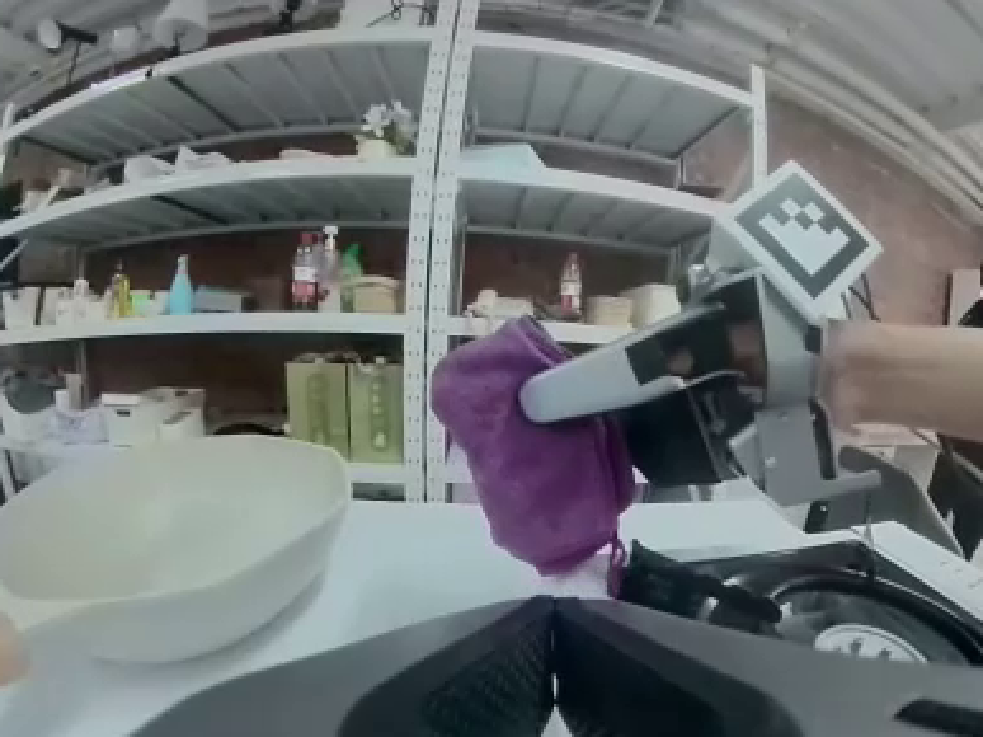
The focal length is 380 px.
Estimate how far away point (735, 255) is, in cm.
16.4
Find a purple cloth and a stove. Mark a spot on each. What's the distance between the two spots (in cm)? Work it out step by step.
Purple cloth: at (555, 486), depth ≈ 20.0 cm
Stove: at (877, 595), depth ≈ 17.3 cm
Offset in the image plane ≈ 20.5 cm
Depth offset = 20.0 − 17.3 = 2.7 cm
Distance = √(offset in the image plane² + depth offset²) = √(20.5² + 2.7²) = 20.7 cm
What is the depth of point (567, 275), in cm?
115.3
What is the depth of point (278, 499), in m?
0.361
